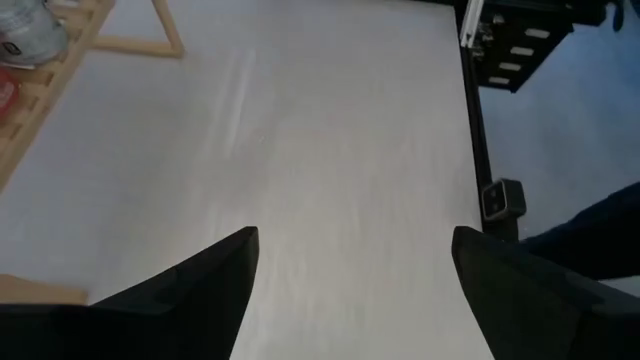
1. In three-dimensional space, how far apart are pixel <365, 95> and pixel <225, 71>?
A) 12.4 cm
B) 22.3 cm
B
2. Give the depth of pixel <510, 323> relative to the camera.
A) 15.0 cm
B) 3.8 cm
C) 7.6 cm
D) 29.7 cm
C
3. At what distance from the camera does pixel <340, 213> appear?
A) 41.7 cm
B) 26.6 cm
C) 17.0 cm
A
